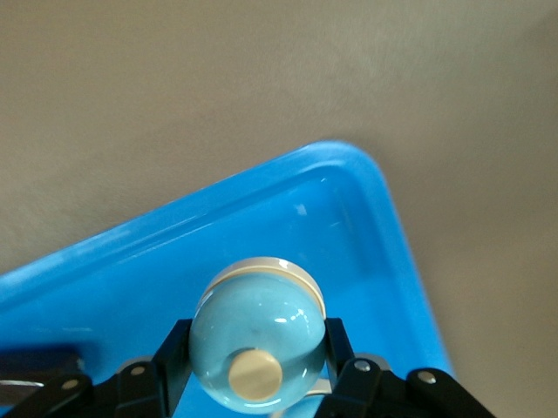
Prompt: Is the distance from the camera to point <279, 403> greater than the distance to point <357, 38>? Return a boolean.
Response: false

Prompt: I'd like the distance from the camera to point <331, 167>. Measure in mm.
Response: 197 mm

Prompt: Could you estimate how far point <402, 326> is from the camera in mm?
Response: 227 mm

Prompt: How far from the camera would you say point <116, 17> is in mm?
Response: 201 mm

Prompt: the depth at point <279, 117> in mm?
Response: 219 mm

